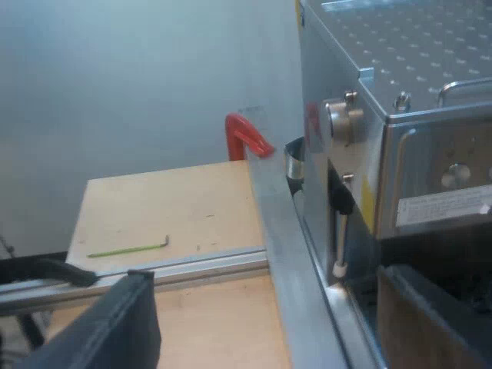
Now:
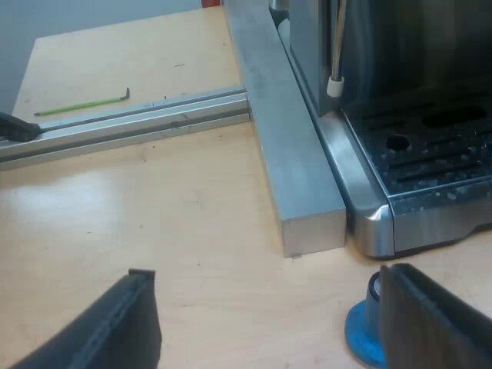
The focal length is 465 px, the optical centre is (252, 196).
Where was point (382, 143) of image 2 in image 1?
[377, 317]
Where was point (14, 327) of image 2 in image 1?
out of view
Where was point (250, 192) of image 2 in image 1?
[268, 344]
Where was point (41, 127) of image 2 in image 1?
[97, 274]
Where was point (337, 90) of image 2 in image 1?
[341, 272]
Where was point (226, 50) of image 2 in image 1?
[249, 204]
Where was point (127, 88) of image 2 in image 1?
[167, 236]
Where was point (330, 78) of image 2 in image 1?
[336, 264]
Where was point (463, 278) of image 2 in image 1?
out of view
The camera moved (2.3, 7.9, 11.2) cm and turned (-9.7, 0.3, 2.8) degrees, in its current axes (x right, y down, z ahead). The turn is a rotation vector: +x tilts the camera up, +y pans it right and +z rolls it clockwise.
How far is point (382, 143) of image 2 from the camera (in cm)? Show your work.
In image 1: (377, 317)
Lens distortion: small
With the camera's turn undone = (377, 317) rotated by (9.7, -0.3, -2.8) degrees = (375, 230)
Parallax in y = 230 − 143 = 87 px
Pixels from centre = 230 − 196 = 34 px
Depth = (focal length × move down − pixels from centre × move ahead) ÷ parallax = (465 × 7.9 − 34 × 11.2) ÷ 87 = (3673.5 − 380.8) ÷ 87 = 3292.7 ÷ 87 = 37.8 cm
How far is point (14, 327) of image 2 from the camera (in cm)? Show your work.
In image 1: out of view, so can't triangulate
Estimated depth ≈ 37.0 cm
